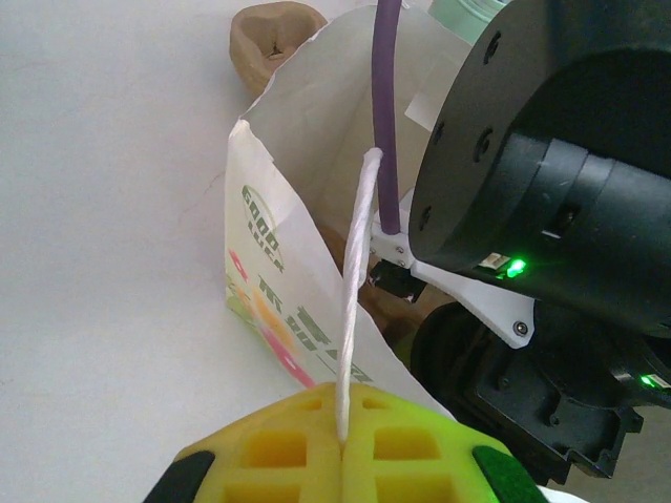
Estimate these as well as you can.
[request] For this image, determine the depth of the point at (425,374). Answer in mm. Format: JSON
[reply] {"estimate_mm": 253}
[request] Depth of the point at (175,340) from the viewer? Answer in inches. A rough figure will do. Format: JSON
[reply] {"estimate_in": 14}
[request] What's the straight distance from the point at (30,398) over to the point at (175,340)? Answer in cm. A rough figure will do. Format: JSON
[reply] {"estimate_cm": 11}
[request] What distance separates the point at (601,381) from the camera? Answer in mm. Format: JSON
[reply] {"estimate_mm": 149}
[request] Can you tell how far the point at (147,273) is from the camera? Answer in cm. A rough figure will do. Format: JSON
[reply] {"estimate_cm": 37}
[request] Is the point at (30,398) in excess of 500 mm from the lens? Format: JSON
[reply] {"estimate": false}
